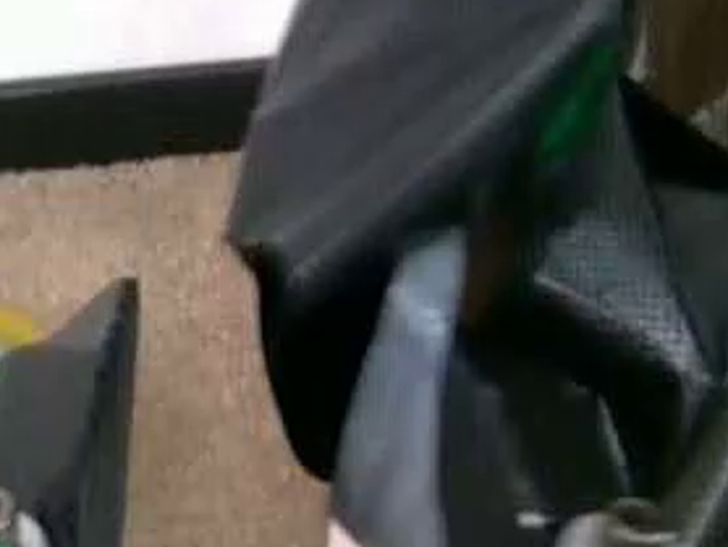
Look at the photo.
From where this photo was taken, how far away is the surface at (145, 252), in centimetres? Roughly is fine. I'd estimate 52 cm.
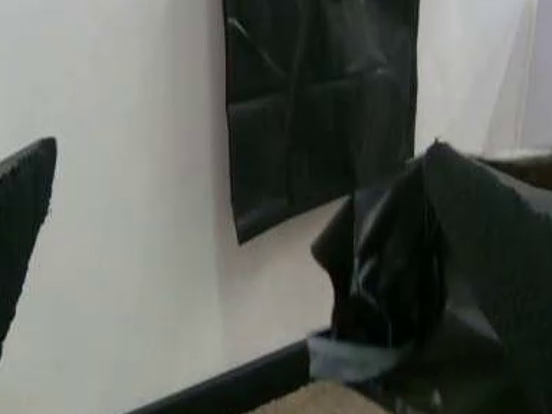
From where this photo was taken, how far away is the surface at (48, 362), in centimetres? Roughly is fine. I'd estimate 47 cm.
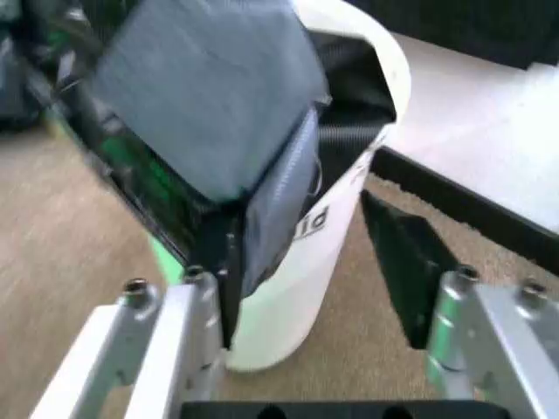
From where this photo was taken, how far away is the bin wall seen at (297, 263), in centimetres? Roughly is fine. I'd estimate 22 cm.
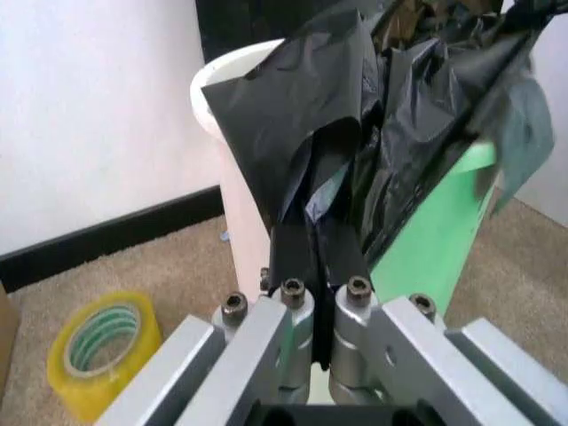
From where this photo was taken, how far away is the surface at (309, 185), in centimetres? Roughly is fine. I'd estimate 12 cm.
